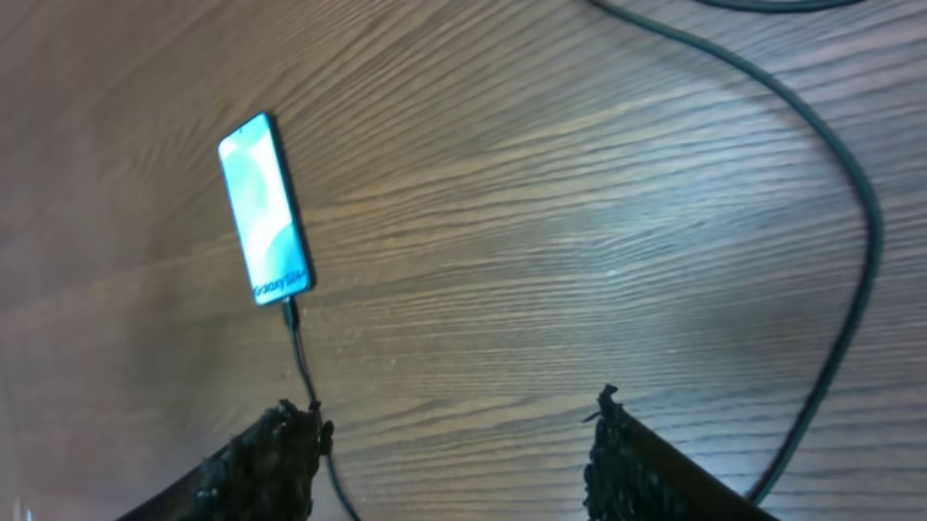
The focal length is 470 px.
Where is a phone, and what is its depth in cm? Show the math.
Position in the image: (268, 226)
Edge pixels: (243, 124), (285, 296)
Apparent span = √((285 - 243)² + (296 - 124)²) = 177 px
Real span ≈ 15.6 cm
Depth = focal length × real span / apparent span = 470 × 15.6 / 177 = 41.4 cm
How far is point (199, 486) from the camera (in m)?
0.061
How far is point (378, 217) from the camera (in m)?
0.354
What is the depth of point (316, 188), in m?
0.384
